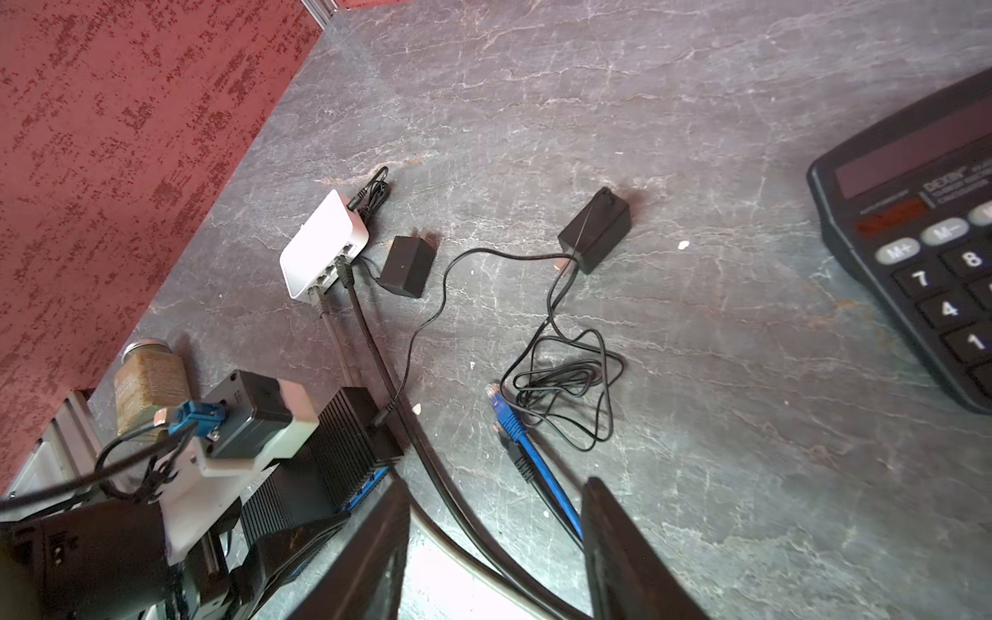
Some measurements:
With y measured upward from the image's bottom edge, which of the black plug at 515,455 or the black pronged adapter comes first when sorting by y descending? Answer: The black pronged adapter.
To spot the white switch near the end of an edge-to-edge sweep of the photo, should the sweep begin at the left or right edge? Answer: Right.
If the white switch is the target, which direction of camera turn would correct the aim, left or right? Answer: Left.
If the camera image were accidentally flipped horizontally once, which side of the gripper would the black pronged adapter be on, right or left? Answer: Right.
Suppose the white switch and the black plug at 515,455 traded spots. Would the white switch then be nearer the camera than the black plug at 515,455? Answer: Yes.
